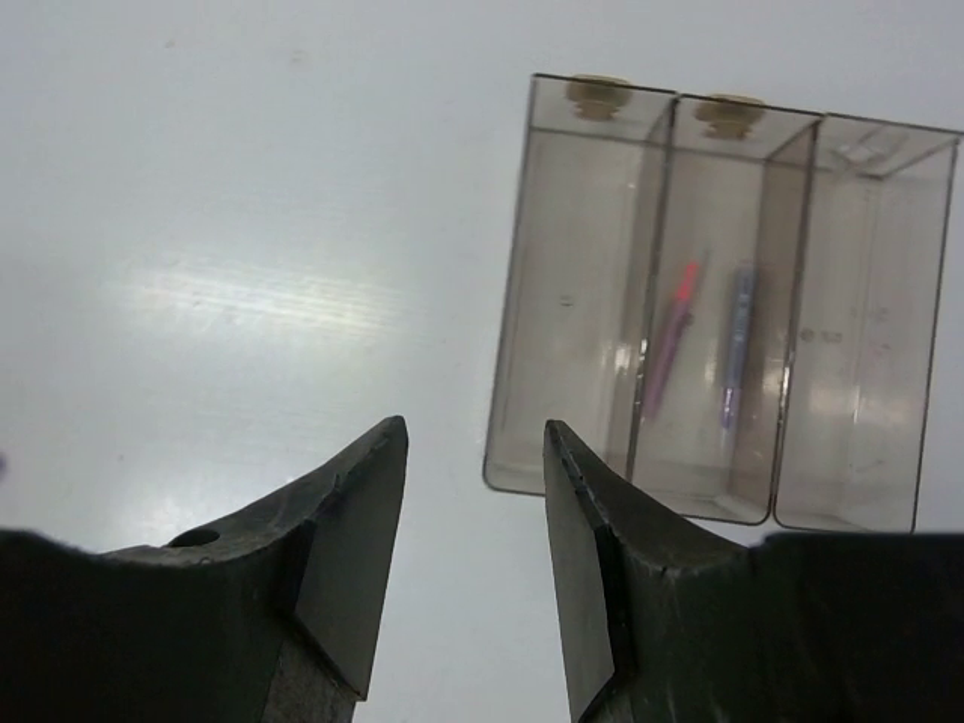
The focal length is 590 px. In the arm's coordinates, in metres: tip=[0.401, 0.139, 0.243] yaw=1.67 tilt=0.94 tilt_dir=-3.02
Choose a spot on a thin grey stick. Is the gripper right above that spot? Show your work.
Thin grey stick: pixel (737, 344)
Going straight down, the gripper lands at: (499, 410)
Gap right in the image: about 0.153 m
Gap up in the image: about 0.042 m
Image right, in the arm's axes = (cos(yaw), sin(yaw)) = (cos(1.67), sin(1.67)) = (-0.099, 0.995)
Image up, in the arm's axes = (-sin(yaw), cos(yaw)) = (-0.995, -0.099)
Move = gap right * image right + gap up * image up = 0.153 * (-0.099, 0.995) + 0.042 * (-0.995, -0.099) = (-0.057, 0.148) m
Target = tip + move = (0.401, 0.139) + (-0.057, 0.148) = (0.344, 0.287) m
Distance to move = sqrt((-0.057)^2 + 0.148^2) = 0.159 m
Lined up (within 0.02 m)? 0.159 >= 0.02, so no
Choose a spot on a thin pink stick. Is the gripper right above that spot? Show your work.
Thin pink stick: pixel (674, 333)
Going straight down, the gripper lands at: (499, 410)
Gap right in the image: about 0.112 m
Gap up in the image: about 0.049 m
Image right, in the arm's axes = (cos(yaw), sin(yaw)) = (cos(1.67), sin(1.67)) = (-0.099, 0.995)
Image up, in the arm's axes = (-sin(yaw), cos(yaw)) = (-0.995, -0.099)
Move = gap right * image right + gap up * image up = 0.112 * (-0.099, 0.995) + 0.049 * (-0.995, -0.099) = (-0.060, 0.107) m
Target = tip + move = (0.401, 0.139) + (-0.060, 0.107) = (0.341, 0.246) m
Distance to move = sqrt((-0.060)^2 + 0.107^2) = 0.123 m
Lined up (within 0.02 m)? 0.123 >= 0.02, so no
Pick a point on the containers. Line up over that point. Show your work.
Containers: pixel (573, 256)
Going straight down, the gripper lands at: (499, 410)
Gap right in the image: about 0.048 m
Gap up in the image: about 0.098 m
Image right, in the arm's axes = (cos(yaw), sin(yaw)) = (cos(1.67), sin(1.67)) = (-0.099, 0.995)
Image up, in the arm's axes = (-sin(yaw), cos(yaw)) = (-0.995, -0.099)
Move = gap right * image right + gap up * image up = 0.048 * (-0.099, 0.995) + 0.098 * (-0.995, -0.099) = (-0.102, 0.038) m
Target = tip + move = (0.401, 0.139) + (-0.102, 0.038) = (0.299, 0.177) m
Distance to move = sqrt((-0.102)^2 + 0.038^2) = 0.109 m
Already lined up (within 0.02 m)? 0.109 >= 0.02, so no
